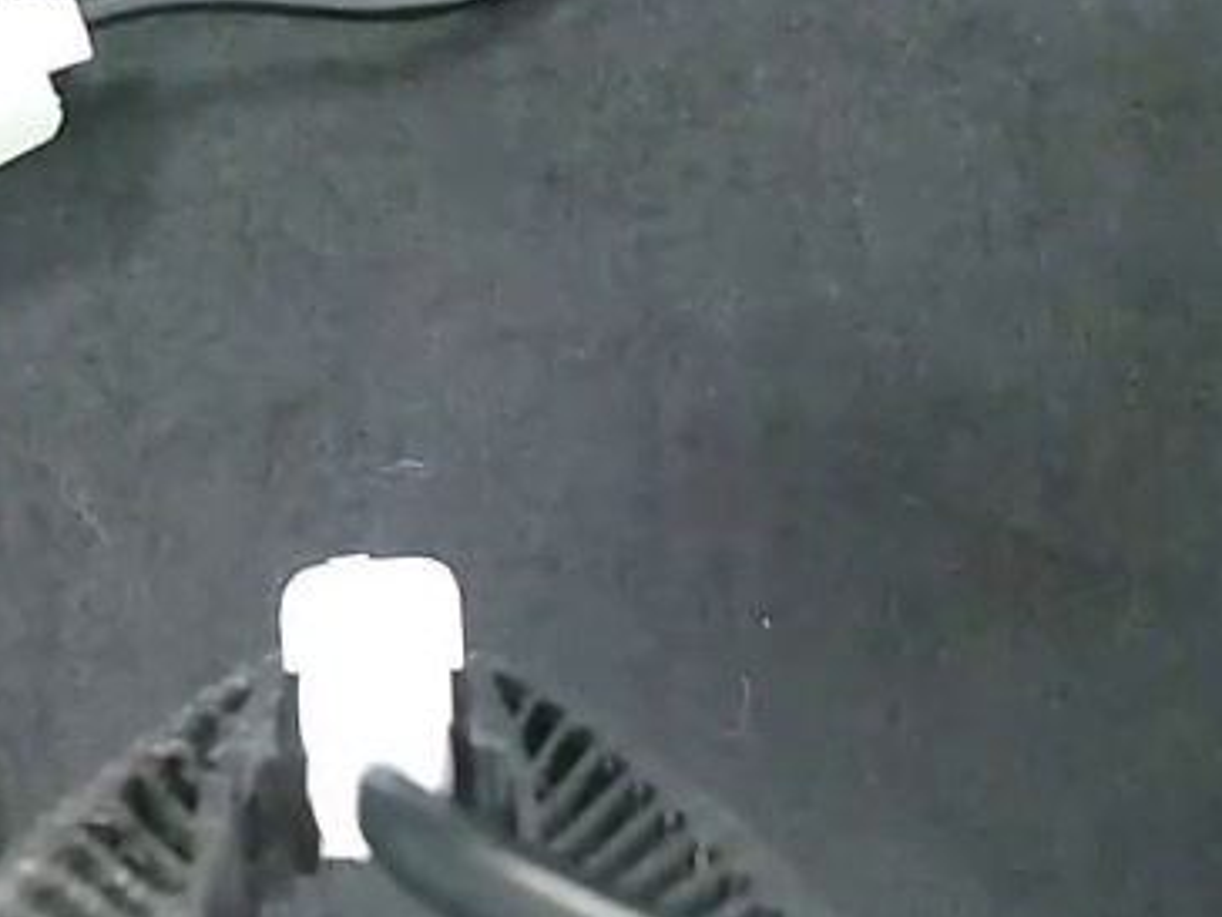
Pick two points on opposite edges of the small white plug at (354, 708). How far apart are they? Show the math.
True size ≈ 1.2 cm
Opposite edges: (300, 708), (451, 708)
Apparent size = 451 − 300 = 151 px
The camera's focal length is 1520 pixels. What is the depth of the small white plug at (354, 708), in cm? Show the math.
Distance = focal length × true size / apparent size = 1520 × 1.2 / 151 = 12.1 cm
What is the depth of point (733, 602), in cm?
22.0
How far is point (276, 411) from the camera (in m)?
0.217
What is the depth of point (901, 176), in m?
0.231
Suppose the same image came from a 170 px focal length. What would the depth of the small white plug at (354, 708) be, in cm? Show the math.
Distance = focal length × true size / apparent size = 170 × 1.2 / 151 = 1.4 cm
